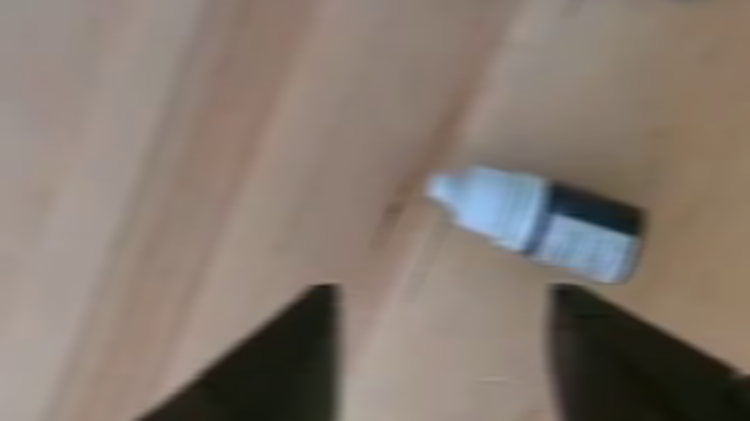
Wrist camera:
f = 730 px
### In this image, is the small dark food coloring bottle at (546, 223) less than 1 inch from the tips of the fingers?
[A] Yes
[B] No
[B]

